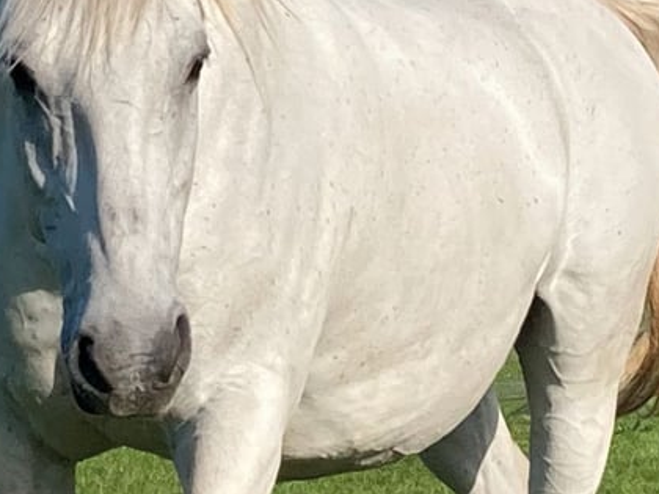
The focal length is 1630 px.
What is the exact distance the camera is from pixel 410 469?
941 centimetres

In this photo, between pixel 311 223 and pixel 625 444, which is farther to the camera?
pixel 625 444

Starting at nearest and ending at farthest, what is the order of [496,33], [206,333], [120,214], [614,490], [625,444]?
1. [120,214]
2. [206,333]
3. [496,33]
4. [614,490]
5. [625,444]

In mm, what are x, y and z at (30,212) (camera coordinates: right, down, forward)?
(-487, -56, 2642)

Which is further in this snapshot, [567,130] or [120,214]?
[567,130]

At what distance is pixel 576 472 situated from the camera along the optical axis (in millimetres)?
4183

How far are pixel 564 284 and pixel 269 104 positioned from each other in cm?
142

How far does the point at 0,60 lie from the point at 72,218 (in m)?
0.30

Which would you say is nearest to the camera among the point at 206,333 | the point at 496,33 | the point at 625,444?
the point at 206,333

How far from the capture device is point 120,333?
2.21m

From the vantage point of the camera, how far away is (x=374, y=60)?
336cm

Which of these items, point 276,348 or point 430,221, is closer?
point 276,348

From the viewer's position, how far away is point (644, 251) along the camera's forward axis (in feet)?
14.1

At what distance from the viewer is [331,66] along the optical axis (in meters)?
3.14

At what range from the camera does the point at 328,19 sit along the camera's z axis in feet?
10.8

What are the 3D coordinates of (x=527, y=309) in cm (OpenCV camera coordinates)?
(48, 15, 398)

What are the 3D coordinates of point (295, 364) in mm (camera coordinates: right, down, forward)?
(-60, 209, 2911)

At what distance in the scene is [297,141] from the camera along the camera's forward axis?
2.92m

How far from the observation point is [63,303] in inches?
97.3

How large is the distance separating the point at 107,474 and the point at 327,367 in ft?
19.2

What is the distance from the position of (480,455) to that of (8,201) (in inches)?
79.5

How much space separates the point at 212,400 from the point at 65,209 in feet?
1.58

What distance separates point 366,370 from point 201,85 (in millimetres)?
877
